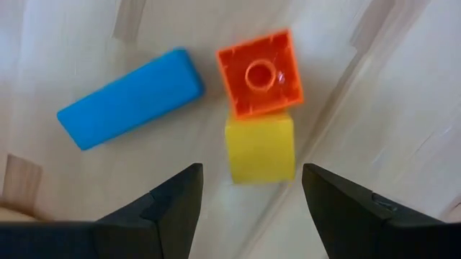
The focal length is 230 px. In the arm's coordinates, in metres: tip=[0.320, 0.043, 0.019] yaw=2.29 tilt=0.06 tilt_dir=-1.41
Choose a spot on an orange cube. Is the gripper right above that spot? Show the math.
Orange cube: pixel (259, 73)
Where the gripper would land: (254, 172)
Offset right in the picture ~ 0.001 m
Offset up in the picture ~ 0.045 m
Picture right, in the arm's axes = (cos(yaw), sin(yaw)) = (cos(2.29), sin(2.29)) = (-0.659, 0.752)
Picture up, in the arm's axes = (-sin(yaw), cos(yaw)) = (-0.752, -0.659)
Move = offset right * picture right + offset up * picture up = 0.001 * (-0.659, 0.752) + 0.045 * (-0.752, -0.659) = (-0.034, -0.029) m
New position = tip + move = (0.320, 0.043) + (-0.034, -0.029) = (0.286, 0.014) m
Length of the move = sqrt((-0.034)**2 + (-0.029)**2) = 0.045 m
Lined up (within 0.02 m)? 0.045 >= 0.02, so no
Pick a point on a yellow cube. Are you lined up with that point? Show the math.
Yellow cube: pixel (261, 150)
Where the gripper would land: (254, 172)
Offset right in the picture ~ 0.003 m
Offset up in the picture ~ 0.012 m
Picture right, in the arm's axes = (cos(yaw), sin(yaw)) = (cos(2.29), sin(2.29)) = (-0.659, 0.752)
Picture up, in the arm's axes = (-sin(yaw), cos(yaw)) = (-0.752, -0.659)
Move = offset right * picture right + offset up * picture up = 0.003 * (-0.659, 0.752) + 0.012 * (-0.752, -0.659) = (-0.011, -0.006) m
New position = tip + move = (0.320, 0.043) + (-0.011, -0.006) = (0.309, 0.037) m
Length of the move = sqrt((-0.011)**2 + (-0.006)**2) = 0.013 m
Lined up (within 0.02 m)? 0.013 < 0.02, so yes
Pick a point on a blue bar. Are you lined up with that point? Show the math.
Blue bar: pixel (130, 98)
Where the gripper would land: (254, 172)
Offset right in the picture ~ -0.062 m
Offset up in the picture ~ 0.033 m
Picture right, in the arm's axes = (cos(yaw), sin(yaw)) = (cos(2.29), sin(2.29)) = (-0.659, 0.752)
Picture up, in the arm's axes = (-sin(yaw), cos(yaw)) = (-0.752, -0.659)
Move = offset right * picture right + offset up * picture up = -0.062 * (-0.659, 0.752) + 0.033 * (-0.752, -0.659) = (0.016, -0.068) m
New position = tip + move = (0.320, 0.043) + (0.016, -0.068) = (0.336, -0.025) m
Length of the move = sqrt(0.016**2 + (-0.068)**2) = 0.070 m
Lined up (within 0.02 m)? 0.070 >= 0.02, so no
